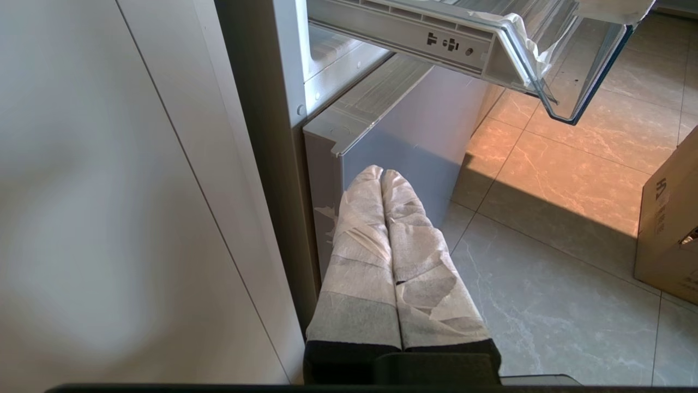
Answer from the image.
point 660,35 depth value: 218.1 cm
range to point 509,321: 103.7 cm
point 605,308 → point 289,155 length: 115.6 cm
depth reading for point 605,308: 106.1 cm
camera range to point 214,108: 26.8 cm
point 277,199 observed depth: 40.2 cm
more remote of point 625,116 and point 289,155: point 625,116
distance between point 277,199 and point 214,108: 15.2 cm
